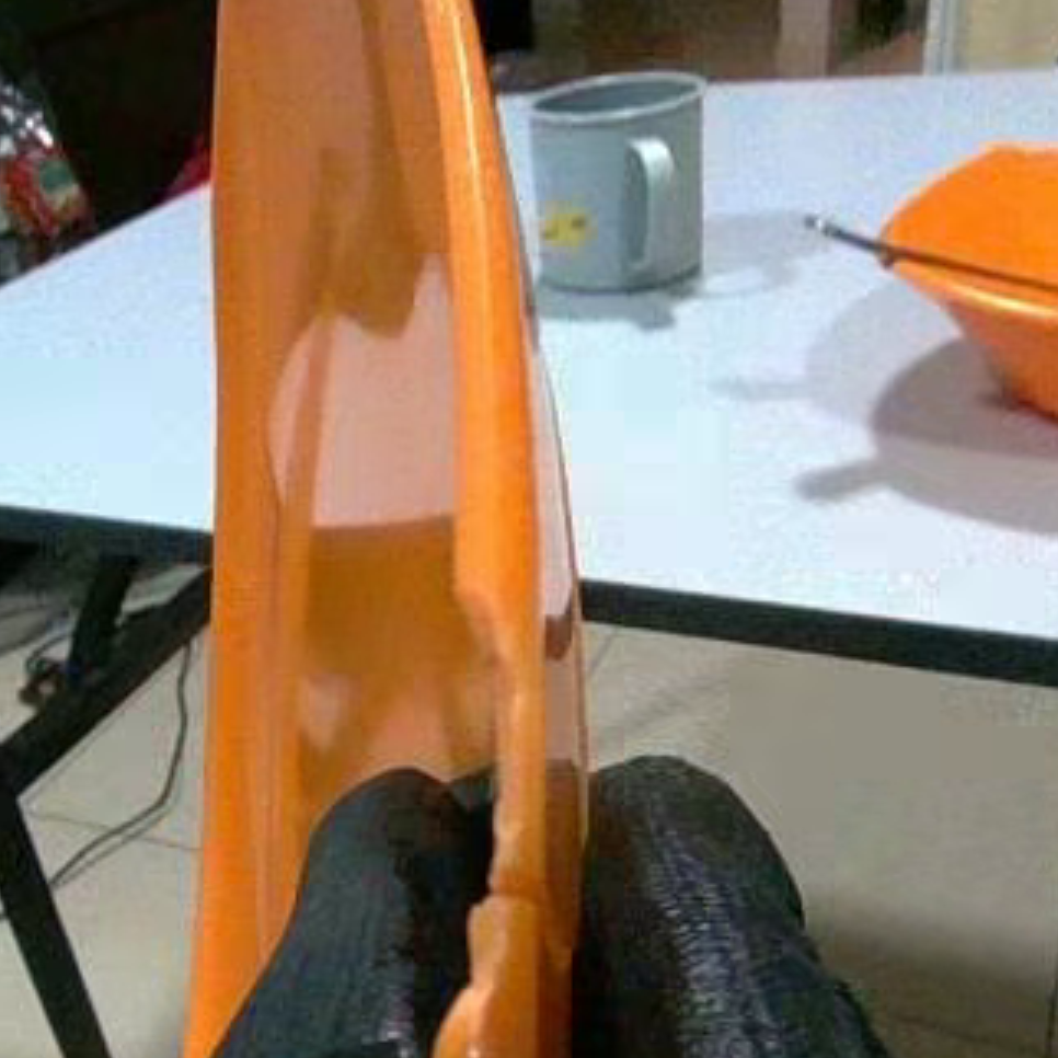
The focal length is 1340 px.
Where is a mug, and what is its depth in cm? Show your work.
Position in the image: (616, 136)
Edge pixels: (537, 182), (701, 182)
Apparent size = 701 − 537 = 164 px
Real size ≈ 7.2 cm
Distance = focal length × real size ÷ apparent size = 1340 × 7.2 ÷ 164 = 58.8 cm
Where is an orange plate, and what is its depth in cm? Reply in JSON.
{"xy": [382, 284], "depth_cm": 14.7}
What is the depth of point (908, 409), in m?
0.458
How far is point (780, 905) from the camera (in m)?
0.074
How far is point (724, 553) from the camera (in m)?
0.400
